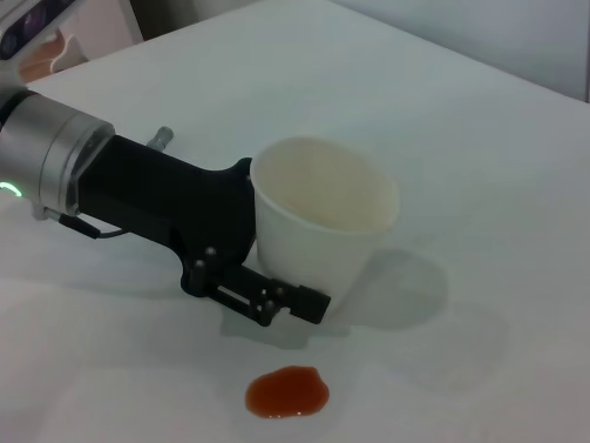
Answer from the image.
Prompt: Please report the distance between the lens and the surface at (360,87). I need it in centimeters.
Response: 63.5 cm.

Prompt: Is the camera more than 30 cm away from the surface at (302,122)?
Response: Yes.

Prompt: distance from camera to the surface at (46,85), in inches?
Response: 29.9 in.

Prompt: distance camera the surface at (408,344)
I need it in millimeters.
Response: 381 mm.

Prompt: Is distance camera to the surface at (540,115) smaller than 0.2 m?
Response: No.

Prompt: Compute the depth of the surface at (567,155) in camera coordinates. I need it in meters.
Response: 0.495 m.

